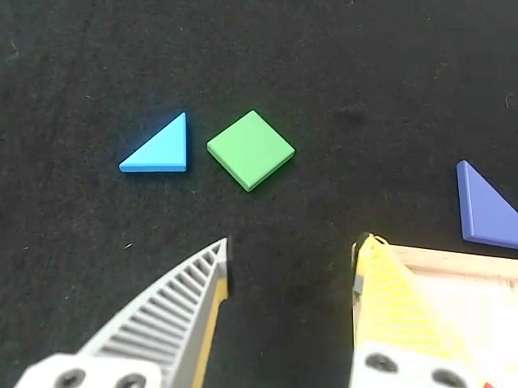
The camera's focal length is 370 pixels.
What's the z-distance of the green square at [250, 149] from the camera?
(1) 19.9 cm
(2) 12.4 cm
1
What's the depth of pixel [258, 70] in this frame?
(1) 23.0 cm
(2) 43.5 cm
1
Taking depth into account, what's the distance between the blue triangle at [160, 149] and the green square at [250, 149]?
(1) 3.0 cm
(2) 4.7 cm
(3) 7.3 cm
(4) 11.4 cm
2
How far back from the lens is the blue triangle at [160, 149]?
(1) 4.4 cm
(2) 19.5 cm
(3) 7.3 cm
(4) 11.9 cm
2
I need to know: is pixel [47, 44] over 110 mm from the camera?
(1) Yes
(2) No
1
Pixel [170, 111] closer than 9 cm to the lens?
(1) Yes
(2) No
2
